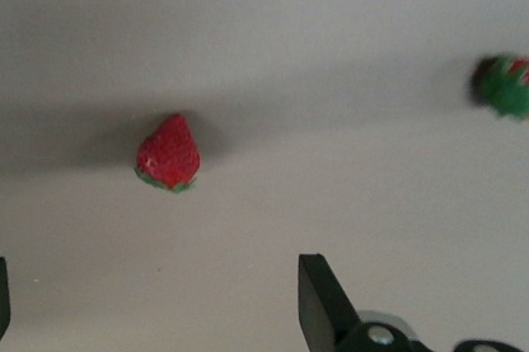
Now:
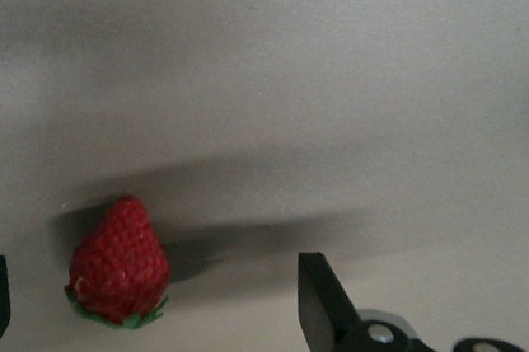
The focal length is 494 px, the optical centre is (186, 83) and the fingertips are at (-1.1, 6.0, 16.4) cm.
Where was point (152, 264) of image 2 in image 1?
[192, 157]
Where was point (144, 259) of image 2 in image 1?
[187, 153]
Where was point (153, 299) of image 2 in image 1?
[190, 177]
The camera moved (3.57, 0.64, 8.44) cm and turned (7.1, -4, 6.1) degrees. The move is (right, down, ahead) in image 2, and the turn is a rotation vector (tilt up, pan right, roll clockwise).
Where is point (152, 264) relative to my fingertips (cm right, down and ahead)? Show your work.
In image 1: (192, 157)
Lens distortion: small
Without the rotation = (192, 157) rotated by (-7.1, 4, -6.1) degrees = (239, 218)
Disparity in x = 239 - 152 = 87 px
Pixels from centre = 239 - 186 = 53 px
Depth = (focal length × move right - pixels from centre × move ahead) / disparity = (494 × 3.57 - 53 × 8.44) / 87 = (1763.58 - 447.32) / 87 = 1316.26 / 87 = 15.1 cm
Right of the camera = (x - centre x) × depth / focal length = (152 - 186) × 15.1 / 494 = -1.0 cm
Down from the camera = (y - centre y) × depth / focal length = (264 - 83) × 15.1 / 494 = 5.5 cm
From the fingertips = (right, down, depth) - fingertips = (-1.0, 5.5, 15.1) - (-1.1, 6.0, 16.4) = (0.1, -0.5, -1.3) cm
Between the fingers? yes
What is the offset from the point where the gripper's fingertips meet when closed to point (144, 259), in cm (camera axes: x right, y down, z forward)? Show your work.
In image 1: (187, 153)
Lens distortion: small
Without the rotation = (187, 153) rotated by (-7.1, 4, -6.1) degrees = (233, 215)
Disparity in x = 233 - 144 = 89 px
Pixels from centre = 233 - 186 = 47 px
Depth = (focal length × move right - pixels from centre × move ahead) / disparity = (494 × 3.57 - 47 × 8.44) / 89 = (1763.58 - 396.68) / 89 = 1366.9 / 89 = 15.4 cm
Right of the camera = (x - centre x) × depth / focal length = (144 - 186) × 15.4 / 494 = -1.3 cm
Down from the camera = (y - centre y) × depth / focal length = (259 - 83) × 15.4 / 494 = 5.5 cm
From the fingertips = (right, down, depth) - fingertips = (-1.3, 5.5, 15.4) - (-1.1, 6.0, 16.4) = (-0.2, -0.5, -1.0) cm
Between the fingers? yes
